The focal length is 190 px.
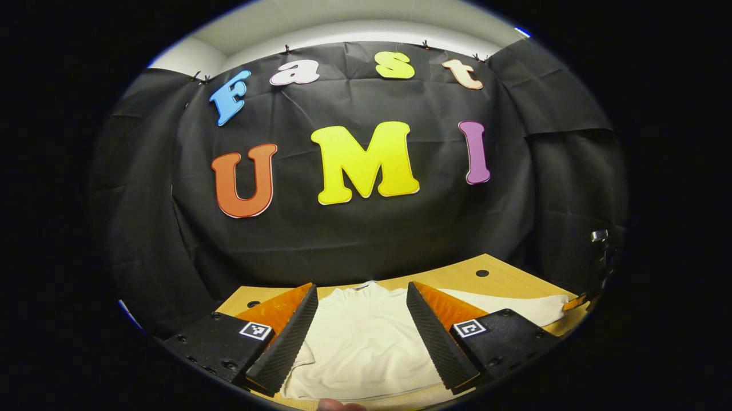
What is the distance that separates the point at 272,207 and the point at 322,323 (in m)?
0.46

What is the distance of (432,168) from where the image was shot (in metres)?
0.62

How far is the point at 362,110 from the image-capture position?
58.6 cm

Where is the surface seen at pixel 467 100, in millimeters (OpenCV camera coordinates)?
(445, -537, 564)

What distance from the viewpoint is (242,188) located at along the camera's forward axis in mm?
578

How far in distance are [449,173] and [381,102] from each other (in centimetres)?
40.5

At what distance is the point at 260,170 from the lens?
578mm

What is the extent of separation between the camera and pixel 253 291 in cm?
54.9

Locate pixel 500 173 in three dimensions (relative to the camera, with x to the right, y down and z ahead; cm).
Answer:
(60.3, -18.2, 63.9)

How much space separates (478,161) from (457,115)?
0.23 metres

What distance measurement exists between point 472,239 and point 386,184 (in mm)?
461

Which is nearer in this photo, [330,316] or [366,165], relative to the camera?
[330,316]

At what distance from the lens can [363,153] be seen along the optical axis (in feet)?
1.93

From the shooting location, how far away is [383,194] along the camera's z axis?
609mm

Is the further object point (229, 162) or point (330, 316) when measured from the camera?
point (229, 162)

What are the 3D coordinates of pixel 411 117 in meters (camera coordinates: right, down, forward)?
(0.178, -0.403, 0.603)

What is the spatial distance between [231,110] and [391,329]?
1061 mm

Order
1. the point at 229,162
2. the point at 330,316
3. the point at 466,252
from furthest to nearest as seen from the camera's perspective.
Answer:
the point at 466,252
the point at 229,162
the point at 330,316

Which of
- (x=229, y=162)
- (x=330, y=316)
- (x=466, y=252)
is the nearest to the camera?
(x=330, y=316)

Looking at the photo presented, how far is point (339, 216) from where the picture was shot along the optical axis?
610 mm

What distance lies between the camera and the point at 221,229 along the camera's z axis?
0.57 metres

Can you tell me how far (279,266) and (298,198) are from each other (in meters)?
0.31
